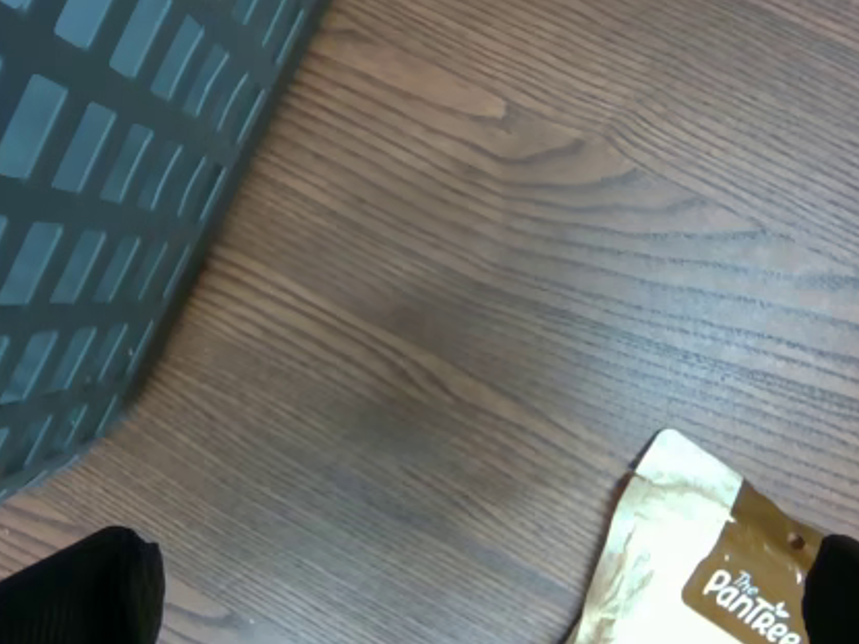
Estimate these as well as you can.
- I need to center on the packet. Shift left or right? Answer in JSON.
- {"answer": "right"}
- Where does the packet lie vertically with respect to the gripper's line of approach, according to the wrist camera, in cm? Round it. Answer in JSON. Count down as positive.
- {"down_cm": 18}
